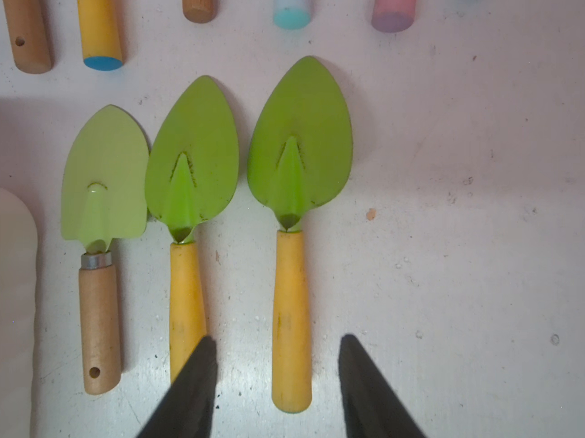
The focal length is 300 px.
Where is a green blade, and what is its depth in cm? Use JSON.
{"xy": [301, 150], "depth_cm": 18.9}
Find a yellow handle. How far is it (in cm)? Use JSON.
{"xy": [292, 328], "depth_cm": 18.3}
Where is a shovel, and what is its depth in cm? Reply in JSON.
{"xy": [108, 157], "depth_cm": 22.4}
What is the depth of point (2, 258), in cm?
19.5
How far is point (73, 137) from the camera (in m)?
0.239
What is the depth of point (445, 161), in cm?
19.9
